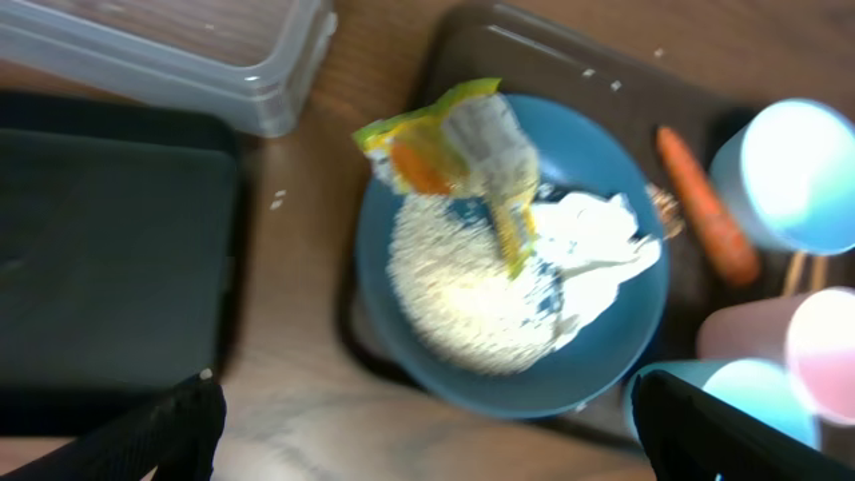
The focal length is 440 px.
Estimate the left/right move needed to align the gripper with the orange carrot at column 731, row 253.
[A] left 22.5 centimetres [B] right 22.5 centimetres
[B] right 22.5 centimetres
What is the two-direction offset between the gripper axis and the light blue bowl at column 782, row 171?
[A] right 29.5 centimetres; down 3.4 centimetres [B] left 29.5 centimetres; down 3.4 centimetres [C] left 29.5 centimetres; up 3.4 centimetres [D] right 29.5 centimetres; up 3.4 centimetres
[A] right 29.5 centimetres; down 3.4 centimetres
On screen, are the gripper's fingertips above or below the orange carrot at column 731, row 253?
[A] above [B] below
[B] below
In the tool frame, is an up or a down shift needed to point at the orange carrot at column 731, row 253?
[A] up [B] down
[B] down
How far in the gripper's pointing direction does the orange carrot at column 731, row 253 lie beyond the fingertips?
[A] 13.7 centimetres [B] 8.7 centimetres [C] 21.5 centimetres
[C] 21.5 centimetres
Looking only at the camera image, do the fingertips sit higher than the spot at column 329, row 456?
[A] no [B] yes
[B] yes
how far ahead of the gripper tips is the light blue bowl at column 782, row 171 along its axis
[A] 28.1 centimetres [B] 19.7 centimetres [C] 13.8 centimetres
[A] 28.1 centimetres
